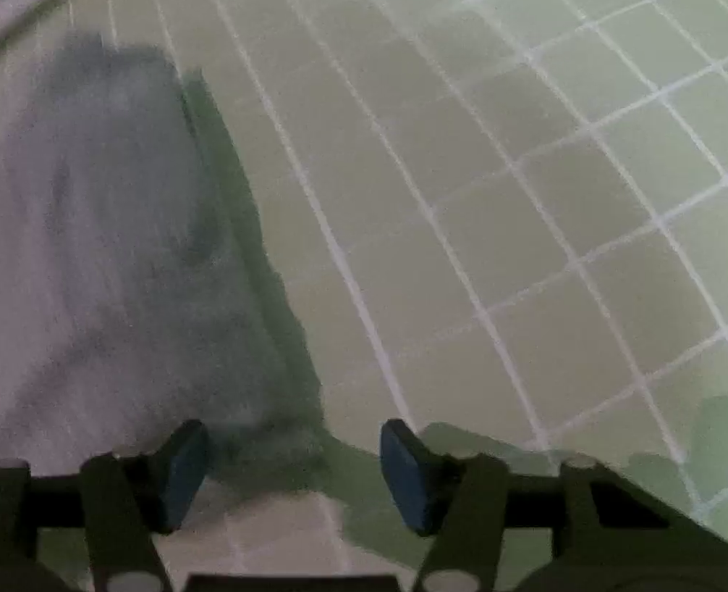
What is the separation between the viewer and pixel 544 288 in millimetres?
176

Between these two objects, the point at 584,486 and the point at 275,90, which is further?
the point at 275,90

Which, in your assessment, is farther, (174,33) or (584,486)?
(174,33)

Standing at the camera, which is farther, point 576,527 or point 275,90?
point 275,90

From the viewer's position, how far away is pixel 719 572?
0.169ft

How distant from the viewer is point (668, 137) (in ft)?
0.58

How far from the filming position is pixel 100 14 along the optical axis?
0.33 metres

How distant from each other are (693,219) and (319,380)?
0.489ft

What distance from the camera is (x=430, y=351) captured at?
181 mm

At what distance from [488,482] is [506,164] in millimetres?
140

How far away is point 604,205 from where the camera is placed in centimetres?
17.8

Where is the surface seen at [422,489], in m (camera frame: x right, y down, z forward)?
(0.011, 0.035, 0.092)

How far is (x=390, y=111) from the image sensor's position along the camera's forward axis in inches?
8.60

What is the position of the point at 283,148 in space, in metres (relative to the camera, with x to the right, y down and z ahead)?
(-0.035, -0.065, 0.229)

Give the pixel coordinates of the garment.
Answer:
[84,259]

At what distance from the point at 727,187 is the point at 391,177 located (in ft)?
0.44

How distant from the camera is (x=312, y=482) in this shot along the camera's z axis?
6.97 inches
